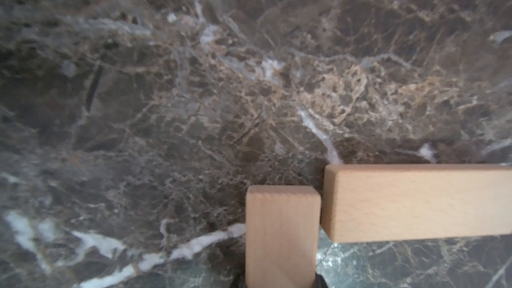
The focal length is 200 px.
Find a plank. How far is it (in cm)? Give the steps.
Location: (282, 208)
Opposite edges: (245, 268), (315, 269)
Apparent span = √((315 − 245)² + (269 − 268)²) = 70 px
True span ≈ 2.8 cm
Distance from the camera = focal length × true span ÷ apparent span = 200 × 2.8 ÷ 70 = 8.0 cm
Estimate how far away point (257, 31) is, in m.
0.08
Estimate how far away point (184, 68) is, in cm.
7.6
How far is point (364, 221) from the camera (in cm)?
8.1
